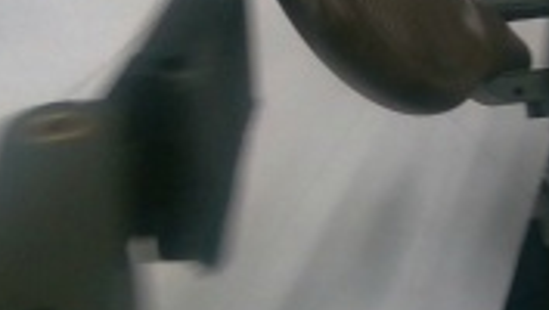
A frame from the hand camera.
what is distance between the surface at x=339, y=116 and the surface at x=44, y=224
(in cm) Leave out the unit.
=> 25
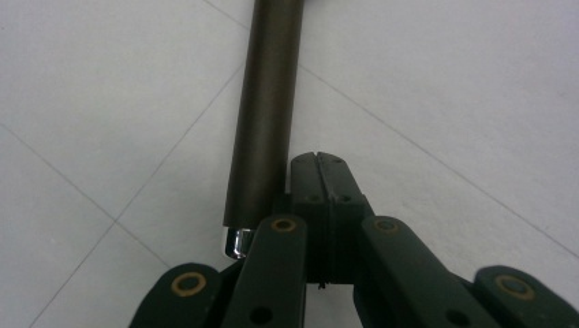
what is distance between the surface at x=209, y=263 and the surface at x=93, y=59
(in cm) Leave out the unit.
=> 10
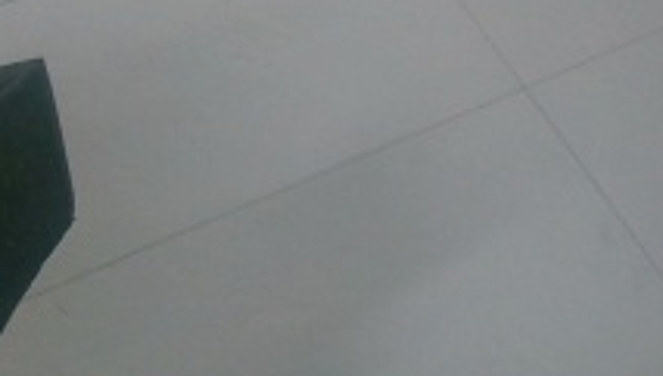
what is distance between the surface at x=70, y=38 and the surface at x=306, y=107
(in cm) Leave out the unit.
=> 8
